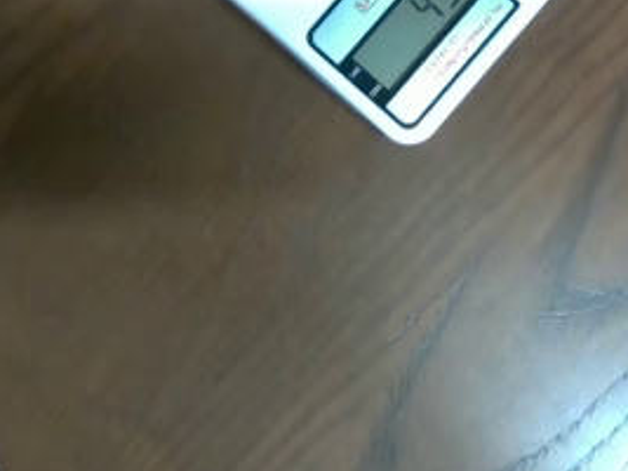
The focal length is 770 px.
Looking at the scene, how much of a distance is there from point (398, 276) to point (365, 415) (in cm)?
5.8

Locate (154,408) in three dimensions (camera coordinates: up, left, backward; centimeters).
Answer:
(-7.0, 6.4, -31.6)

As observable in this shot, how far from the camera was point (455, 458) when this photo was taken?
0.309m

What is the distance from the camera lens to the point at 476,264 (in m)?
0.309

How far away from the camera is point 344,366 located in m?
0.312

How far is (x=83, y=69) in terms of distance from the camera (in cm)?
32.0

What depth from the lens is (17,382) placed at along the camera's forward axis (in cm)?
32.0

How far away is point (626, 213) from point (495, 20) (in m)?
0.095

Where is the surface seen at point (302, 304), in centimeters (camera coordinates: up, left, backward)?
(-2.8, 0.4, -31.3)

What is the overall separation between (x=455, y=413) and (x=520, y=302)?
5.2 cm

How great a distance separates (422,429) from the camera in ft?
1.016

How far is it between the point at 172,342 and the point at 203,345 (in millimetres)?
13

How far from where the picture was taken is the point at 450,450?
1.013 feet

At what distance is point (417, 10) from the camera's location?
29.4 cm

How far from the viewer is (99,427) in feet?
1.042

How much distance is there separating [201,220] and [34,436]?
111mm

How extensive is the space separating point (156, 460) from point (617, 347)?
19.2 cm

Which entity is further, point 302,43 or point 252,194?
point 252,194

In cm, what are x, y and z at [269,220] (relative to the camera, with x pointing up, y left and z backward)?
(0.6, 1.8, -31.4)

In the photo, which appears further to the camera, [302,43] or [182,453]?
[182,453]
